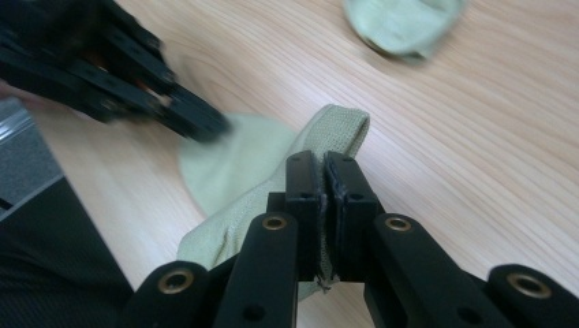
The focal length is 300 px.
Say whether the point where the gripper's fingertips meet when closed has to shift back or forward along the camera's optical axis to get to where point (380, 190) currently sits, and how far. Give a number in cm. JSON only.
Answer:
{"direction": "forward", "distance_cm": 7.1}

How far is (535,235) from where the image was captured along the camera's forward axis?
16.4cm

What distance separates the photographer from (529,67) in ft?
0.68

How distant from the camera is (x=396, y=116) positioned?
0.20 meters

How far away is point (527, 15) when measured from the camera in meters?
0.23

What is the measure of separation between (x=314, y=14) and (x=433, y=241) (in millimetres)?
236

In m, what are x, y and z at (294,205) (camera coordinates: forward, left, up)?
(0.076, -0.001, -0.011)

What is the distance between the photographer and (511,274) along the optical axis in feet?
0.18

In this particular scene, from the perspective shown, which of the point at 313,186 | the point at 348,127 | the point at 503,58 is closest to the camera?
the point at 313,186

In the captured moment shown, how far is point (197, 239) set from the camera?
0.536 feet

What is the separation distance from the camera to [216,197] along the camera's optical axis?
0.633ft

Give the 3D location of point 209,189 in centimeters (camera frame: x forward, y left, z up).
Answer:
(19.6, 5.2, -1.7)

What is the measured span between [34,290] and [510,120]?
0.35 m

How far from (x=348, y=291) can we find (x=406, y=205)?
6.1 centimetres

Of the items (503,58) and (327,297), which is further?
(503,58)

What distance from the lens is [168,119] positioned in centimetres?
18.5

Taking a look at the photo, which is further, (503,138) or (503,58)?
(503,58)

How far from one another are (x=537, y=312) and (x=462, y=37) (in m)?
0.23

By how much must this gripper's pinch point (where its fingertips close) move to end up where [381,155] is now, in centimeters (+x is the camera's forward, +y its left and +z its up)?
(8.1, -5.1, 1.2)

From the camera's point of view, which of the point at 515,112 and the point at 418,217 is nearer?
the point at 418,217

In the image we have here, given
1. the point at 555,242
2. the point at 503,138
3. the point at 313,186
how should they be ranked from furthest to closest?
the point at 503,138
the point at 555,242
the point at 313,186

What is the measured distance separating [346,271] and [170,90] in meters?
0.16

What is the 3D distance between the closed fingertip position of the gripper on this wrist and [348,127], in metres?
0.03

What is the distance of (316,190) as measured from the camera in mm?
81

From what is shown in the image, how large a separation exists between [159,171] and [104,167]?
0.04 m

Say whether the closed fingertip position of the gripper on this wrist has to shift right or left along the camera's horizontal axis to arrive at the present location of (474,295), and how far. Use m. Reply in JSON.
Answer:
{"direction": "right", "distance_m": 0.022}

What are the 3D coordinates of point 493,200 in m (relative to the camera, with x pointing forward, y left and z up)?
(0.174, -0.121, -0.022)
